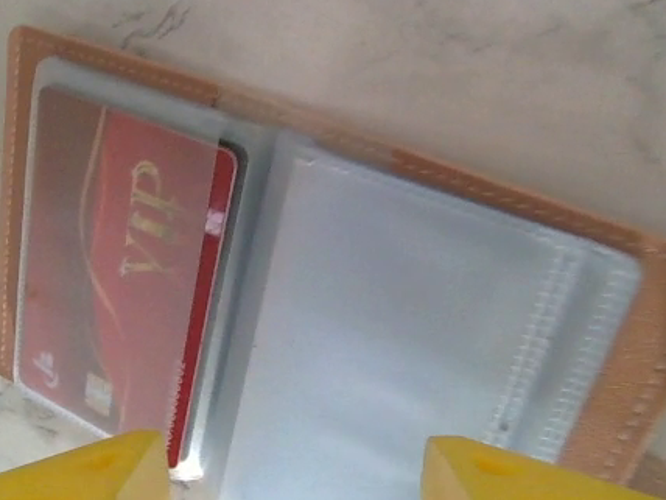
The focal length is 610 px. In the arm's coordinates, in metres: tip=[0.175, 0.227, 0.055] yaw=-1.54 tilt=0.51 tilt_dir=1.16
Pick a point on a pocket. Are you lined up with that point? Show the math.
Pocket: at (417, 348)
Where the gripper would land: (369, 380)
Error right in the picture ≈ 0.009 m
Error up in the picture ≈ 0.009 m
Picture right, in the arm's axes = (cos(yaw), sin(yaw)) = (cos(-1.54), sin(-1.54)) = (0.031, -1.000)
Picture up, in the arm's axes = (-sin(yaw), cos(yaw)) = (1.000, 0.031)
Move = error right · picture right + error up · picture up = 0.009 · (0.031, -1.000) + 0.009 · (1.000, 0.031) = (0.009, -0.009) m
Target = tip + move = (0.175, 0.227) + (0.009, -0.009) = (0.184, 0.218) m
Length of the move = √(0.009² + (-0.009)²) = 0.013 m
Lined up (within 0.02 m)? 0.013 < 0.02, so yes
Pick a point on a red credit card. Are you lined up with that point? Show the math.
Red credit card: at (114, 262)
Where the gripper would land: (369, 380)
Error right in the picture ≈ -0.064 m
Error up in the picture ≈ 0.016 m
Picture right, in the arm's axes = (cos(yaw), sin(yaw)) = (cos(-1.54), sin(-1.54)) = (0.031, -1.000)
Picture up, in the arm's axes = (-sin(yaw), cos(yaw)) = (1.000, 0.031)
Move = error right · picture right + error up · picture up = -0.064 · (0.031, -1.000) + 0.016 · (1.000, 0.031) = (0.014, 0.064) m
Target = tip + move = (0.175, 0.227) + (0.014, 0.064) = (0.189, 0.291) m
Length of the move = √(0.014² + 0.064²) = 0.066 m
Lined up (within 0.02 m)? 0.066 ≥ 0.02, so no
